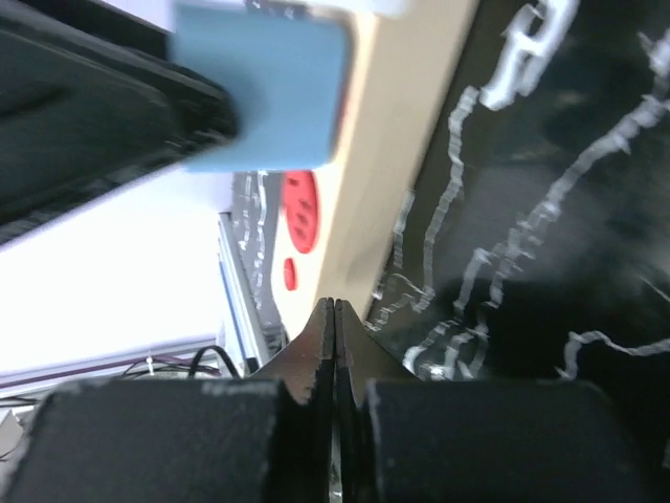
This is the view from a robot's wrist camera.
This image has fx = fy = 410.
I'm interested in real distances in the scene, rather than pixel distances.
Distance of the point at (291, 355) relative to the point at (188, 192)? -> My estimate is 0.473 meters.
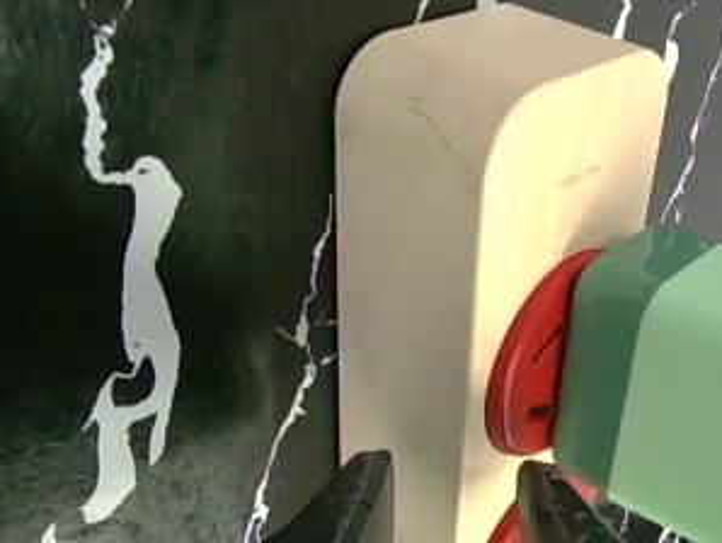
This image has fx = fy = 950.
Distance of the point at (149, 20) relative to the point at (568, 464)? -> My estimate is 0.093 meters.
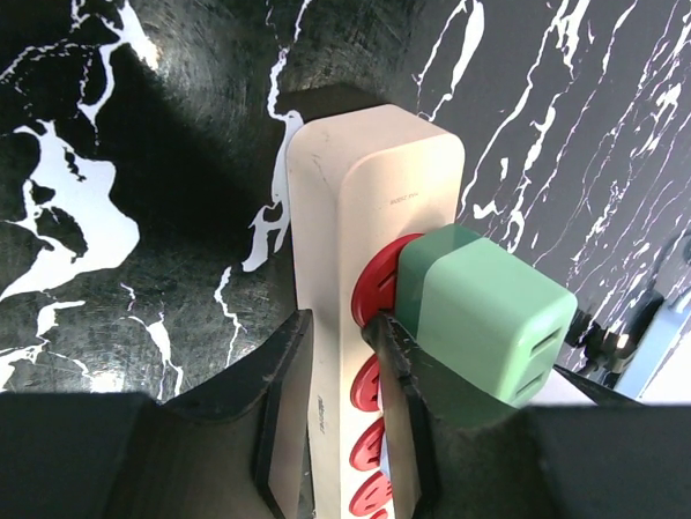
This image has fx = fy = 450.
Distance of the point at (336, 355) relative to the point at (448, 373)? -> My estimate is 0.064 meters.
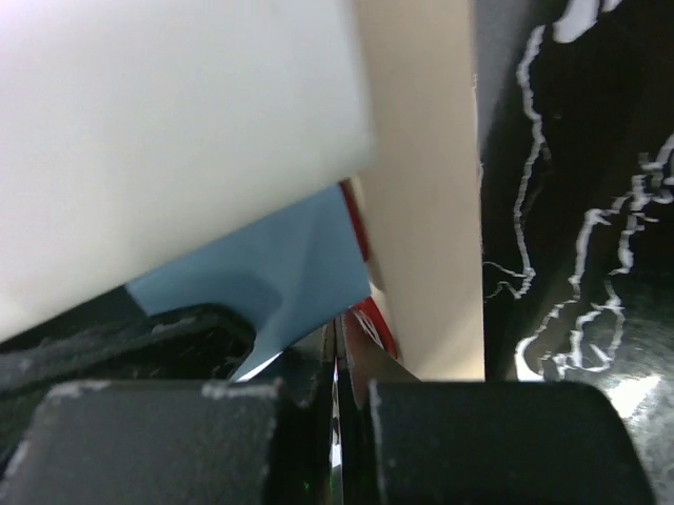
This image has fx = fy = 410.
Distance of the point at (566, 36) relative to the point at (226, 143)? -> My estimate is 0.078 meters.
